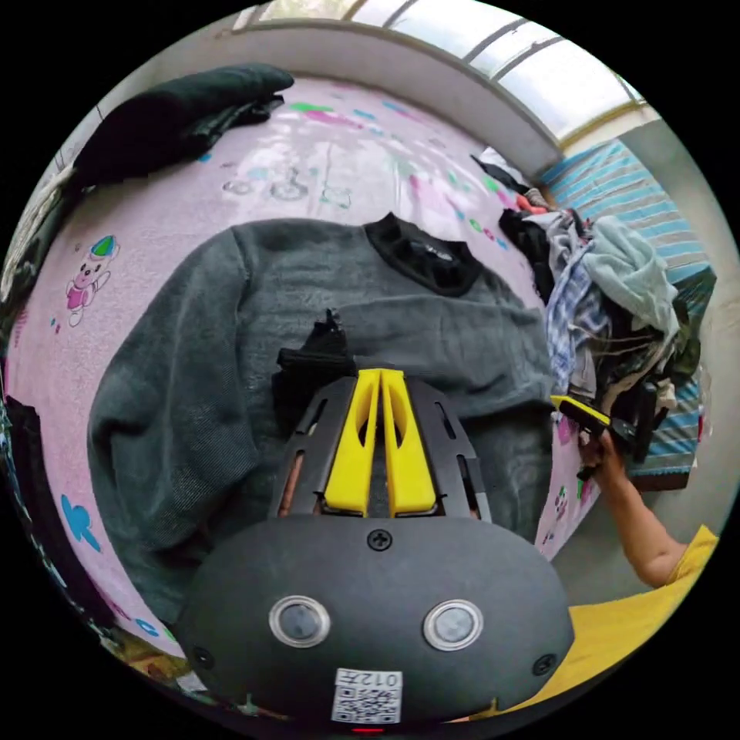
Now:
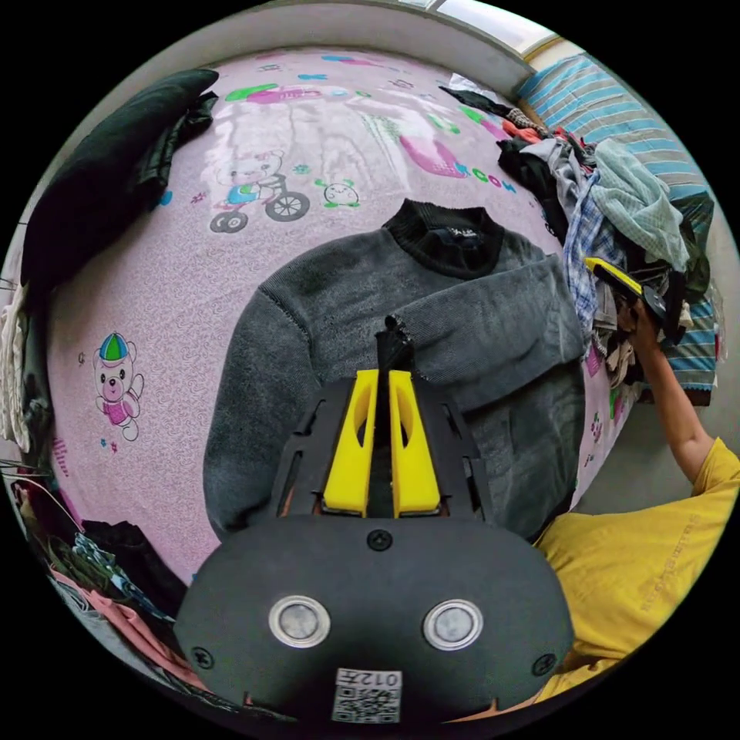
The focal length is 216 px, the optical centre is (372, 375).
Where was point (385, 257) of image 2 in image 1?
[353, 247]
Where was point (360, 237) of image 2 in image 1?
[337, 224]
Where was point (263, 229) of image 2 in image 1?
[262, 200]
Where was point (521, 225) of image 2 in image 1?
[505, 276]
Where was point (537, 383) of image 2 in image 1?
[496, 424]
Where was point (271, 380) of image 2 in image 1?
[195, 293]
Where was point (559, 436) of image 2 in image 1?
[516, 497]
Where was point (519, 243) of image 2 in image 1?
[497, 282]
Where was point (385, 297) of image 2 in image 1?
[338, 276]
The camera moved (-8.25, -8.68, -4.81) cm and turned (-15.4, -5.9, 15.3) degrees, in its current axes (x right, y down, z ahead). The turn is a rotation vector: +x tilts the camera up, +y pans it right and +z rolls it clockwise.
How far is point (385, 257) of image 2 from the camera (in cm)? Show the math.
Same point in image 1: (353, 247)
Lens distortion: too large to triangulate
Depth ≈ 29.1 cm
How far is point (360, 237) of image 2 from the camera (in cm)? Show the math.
Same point in image 1: (337, 224)
Lens distortion: too large to triangulate
Depth ≈ 27.7 cm
